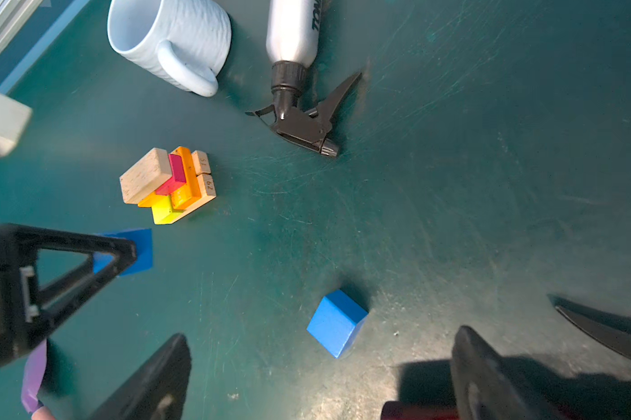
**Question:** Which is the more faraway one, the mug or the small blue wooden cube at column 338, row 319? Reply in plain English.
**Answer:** The more distant is the mug.

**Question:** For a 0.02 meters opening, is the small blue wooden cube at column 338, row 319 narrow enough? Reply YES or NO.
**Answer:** NO

